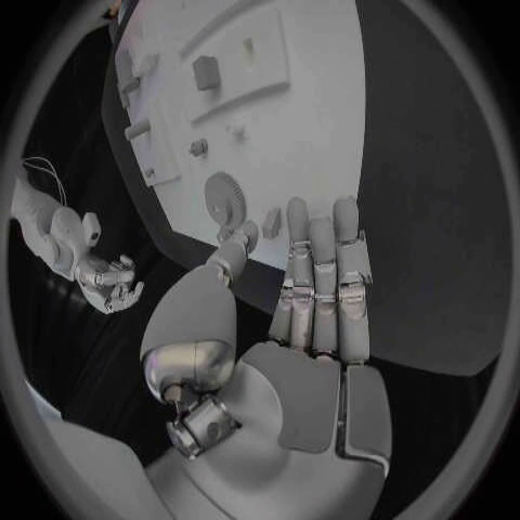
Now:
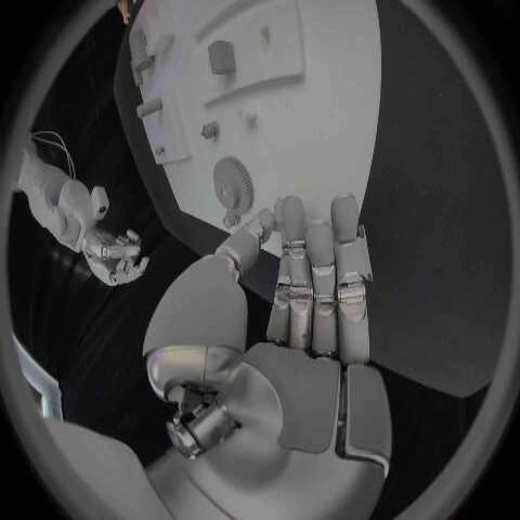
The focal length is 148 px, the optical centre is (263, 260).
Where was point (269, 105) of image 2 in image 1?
[256, 117]
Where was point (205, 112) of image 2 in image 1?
[193, 129]
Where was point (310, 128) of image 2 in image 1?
[298, 135]
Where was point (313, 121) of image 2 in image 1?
[301, 128]
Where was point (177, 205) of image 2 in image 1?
[169, 226]
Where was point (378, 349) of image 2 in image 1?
[382, 347]
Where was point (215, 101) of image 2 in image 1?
[202, 117]
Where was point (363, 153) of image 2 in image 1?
[353, 154]
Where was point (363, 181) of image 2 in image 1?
[355, 182]
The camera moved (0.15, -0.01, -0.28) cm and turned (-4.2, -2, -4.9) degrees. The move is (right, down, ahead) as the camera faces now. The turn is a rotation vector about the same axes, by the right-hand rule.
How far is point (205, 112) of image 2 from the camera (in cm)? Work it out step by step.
In image 1: (193, 129)
Lens distortion: too large to triangulate
Depth by eye ≈ 13.2 cm
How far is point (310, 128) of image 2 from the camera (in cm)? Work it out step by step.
In image 1: (298, 135)
Lens distortion: too large to triangulate
Depth by eye ≈ 9.5 cm
